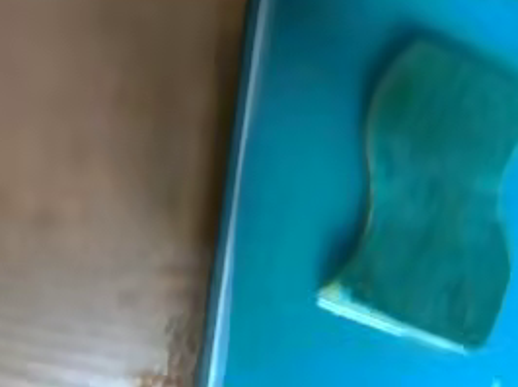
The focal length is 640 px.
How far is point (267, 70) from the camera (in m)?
0.276
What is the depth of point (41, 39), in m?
0.267
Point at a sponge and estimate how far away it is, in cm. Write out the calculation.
Pixel: (435, 195)
Opposite edges: (404, 329), (473, 49)
Size in pixels = √((473 - 404)² + (329 - 49)²) = 288 px
Real size ≈ 12.0 cm
Depth = focal length × real size / size in pixels = 640 × 12.0 / 288 = 26.7 cm
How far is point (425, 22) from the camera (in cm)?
28.7
